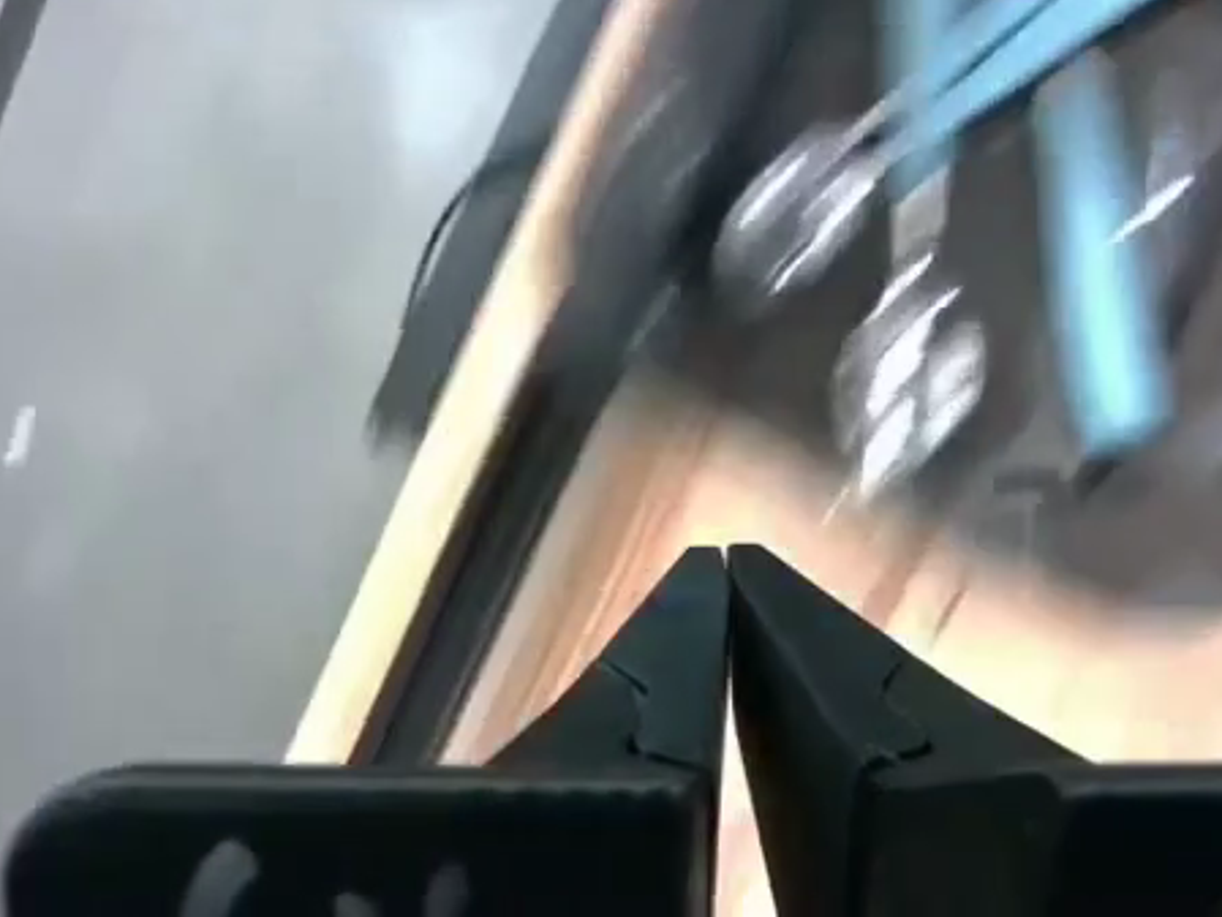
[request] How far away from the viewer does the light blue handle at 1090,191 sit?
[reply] about 7.9 inches
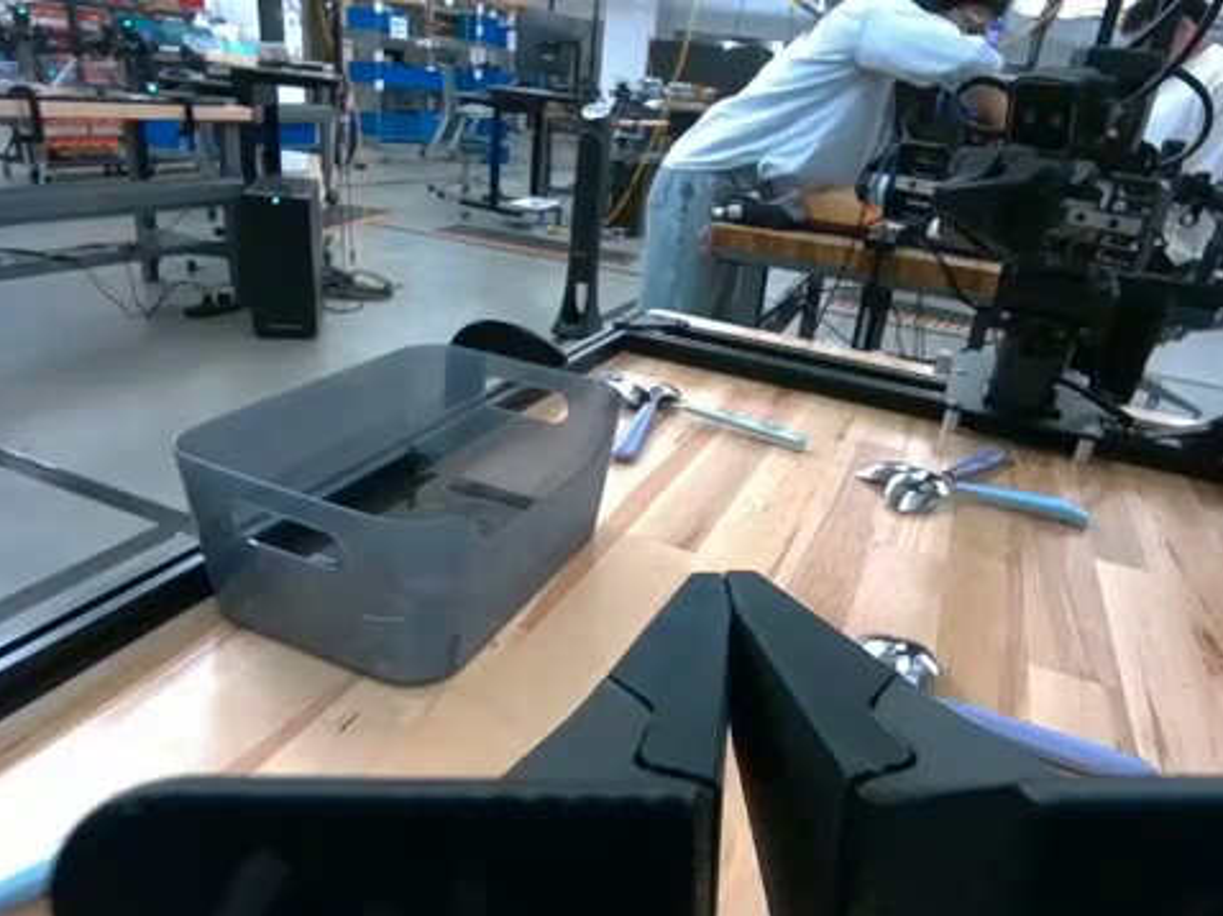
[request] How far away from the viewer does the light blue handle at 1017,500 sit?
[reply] about 22.4 inches
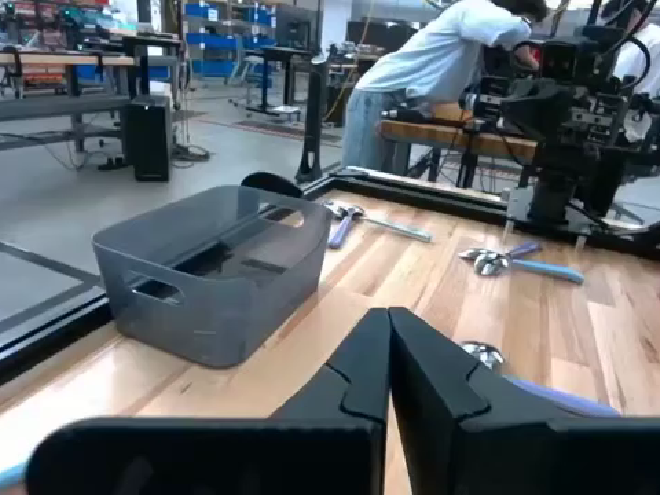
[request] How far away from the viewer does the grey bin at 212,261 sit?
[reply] about 19.2 inches
